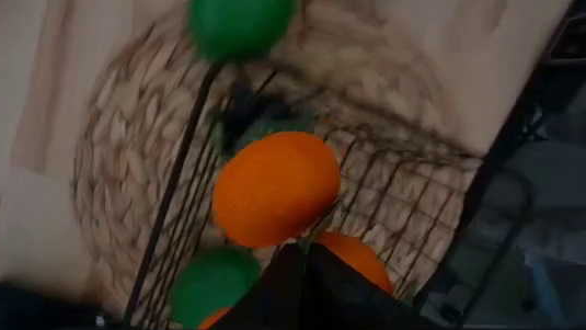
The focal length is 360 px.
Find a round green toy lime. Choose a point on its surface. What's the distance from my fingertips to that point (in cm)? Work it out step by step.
Where the fingertips would meet: pixel (305, 262), depth ≈ 11.0 cm
Round green toy lime: pixel (238, 26), depth ≈ 24.0 cm
Ahead = object depth - fingertip depth = 24.0 - 11.0 = 13.0 cm
Right of the fingertips ≈ -3.4 cm
Down from the fingertips ≈ -13.7 cm
Distance = √(ahead² + right² + down²) = √(13.0² + (-3.4)² + (-13.7)²) = 19.2 cm
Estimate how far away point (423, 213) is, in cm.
36.0
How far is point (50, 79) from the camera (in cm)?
30.1
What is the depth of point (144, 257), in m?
0.34
